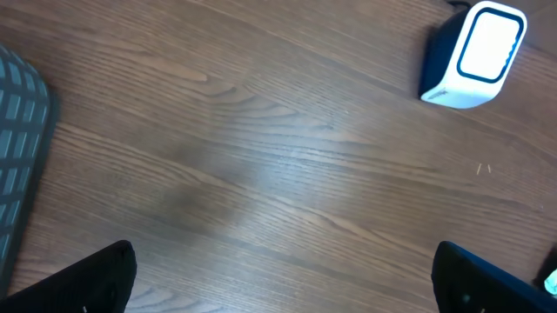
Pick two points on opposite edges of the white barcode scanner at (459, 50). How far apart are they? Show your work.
True span ≈ 11.1 cm
Endpoints: (430, 38), (508, 70)
Span in the image = √((508 − 430)² + (70 − 38)²) = 84 px
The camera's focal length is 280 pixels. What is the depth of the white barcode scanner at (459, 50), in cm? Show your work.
Distance = focal length × true span / span in the image = 280 × 11.1 / 84 = 37.0 cm
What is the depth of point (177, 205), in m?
0.368
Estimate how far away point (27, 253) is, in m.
0.338
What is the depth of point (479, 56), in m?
0.365
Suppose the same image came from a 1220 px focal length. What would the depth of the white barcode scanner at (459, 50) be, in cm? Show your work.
Distance = focal length × true span / span in the image = 1220 × 11.1 / 84 = 161.2 cm
